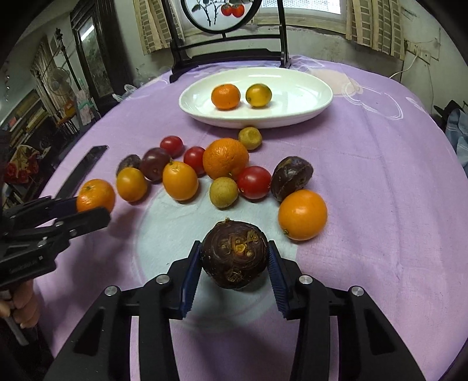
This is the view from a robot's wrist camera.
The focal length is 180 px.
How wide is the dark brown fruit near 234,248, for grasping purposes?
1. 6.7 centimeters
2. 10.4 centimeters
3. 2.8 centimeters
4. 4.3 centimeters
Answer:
4. 4.3 centimeters
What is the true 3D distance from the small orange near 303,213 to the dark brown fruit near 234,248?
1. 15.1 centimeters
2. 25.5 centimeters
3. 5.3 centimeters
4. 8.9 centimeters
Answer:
3. 5.3 centimeters
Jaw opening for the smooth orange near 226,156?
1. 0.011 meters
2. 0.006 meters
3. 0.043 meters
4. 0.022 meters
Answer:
3. 0.043 meters
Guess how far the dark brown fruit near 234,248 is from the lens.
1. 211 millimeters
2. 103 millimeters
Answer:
2. 103 millimeters
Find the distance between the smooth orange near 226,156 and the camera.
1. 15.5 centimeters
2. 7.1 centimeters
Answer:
1. 15.5 centimeters
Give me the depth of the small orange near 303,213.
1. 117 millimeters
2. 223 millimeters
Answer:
1. 117 millimeters
